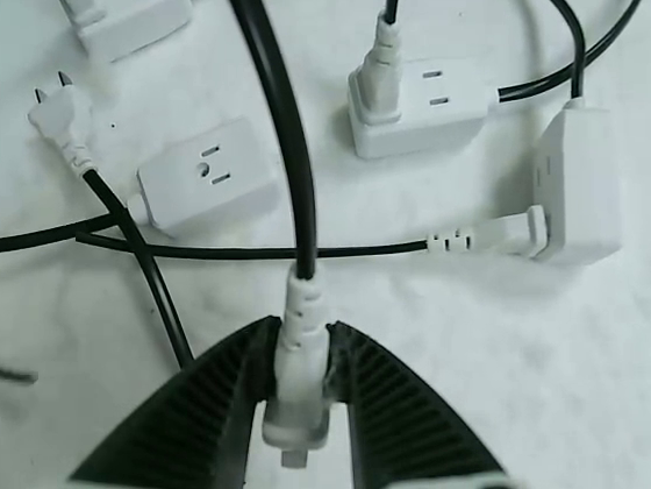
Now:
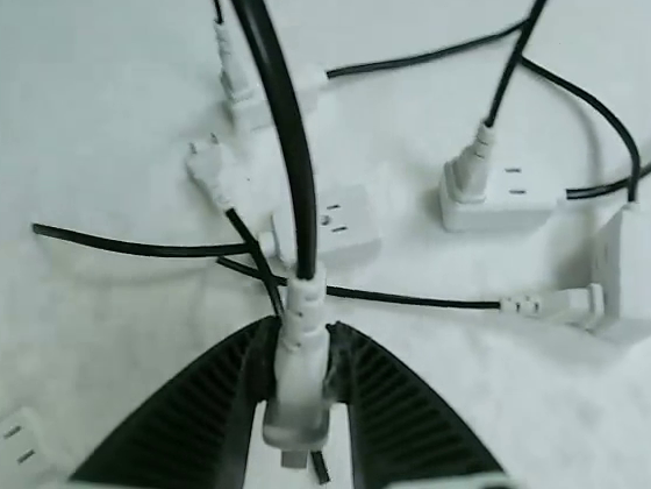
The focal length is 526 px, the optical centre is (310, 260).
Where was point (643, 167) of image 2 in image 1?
[588, 51]
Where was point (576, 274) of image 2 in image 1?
[517, 190]
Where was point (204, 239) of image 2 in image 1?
[67, 211]
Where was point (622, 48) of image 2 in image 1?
out of view
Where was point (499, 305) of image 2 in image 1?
[426, 245]
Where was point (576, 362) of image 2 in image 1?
[519, 298]
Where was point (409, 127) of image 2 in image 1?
[304, 31]
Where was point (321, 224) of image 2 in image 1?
[201, 176]
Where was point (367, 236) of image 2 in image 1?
[260, 183]
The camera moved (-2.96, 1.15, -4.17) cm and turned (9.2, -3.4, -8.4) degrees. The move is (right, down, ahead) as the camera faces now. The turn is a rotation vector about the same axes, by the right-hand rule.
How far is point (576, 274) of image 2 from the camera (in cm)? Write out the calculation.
Same point in image 1: (517, 190)
Lens distortion: small
Without the rotation = (517, 190) rotated by (-9.2, 3.4, 8.4) degrees = (555, 308)
Parallax in y = 308 − 274 = 34 px
Pixels from centre = 308 − 260 = 48 px
Depth = (focal length × move down − pixels from centre × move ahead) ÷ parallax = (526 × 1.15 − 48 × (-4.17)) ÷ 34 = (604.9 − (-200.16)) ÷ 34 = 805.06 ÷ 34 = 23.7 cm
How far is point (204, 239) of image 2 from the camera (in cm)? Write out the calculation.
Same point in image 1: (67, 211)
Lens distortion: small
Without the rotation = (67, 211) rotated by (-9.2, 3.4, 8.4) degrees = (109, 264)
Parallax in x = 109 − 204 = -95 px
Pixels from centre = 109 − 310 = -201 px
Depth = (focal length × move right − pixels from centre × move ahead) ÷ parallax = (526 × (-2.96) − (-201) × (-4.17)) ÷ (-95) = (-1556.96 − 838.17) ÷ (-95) = -2395.13 ÷ (-95) = 25.2 cm
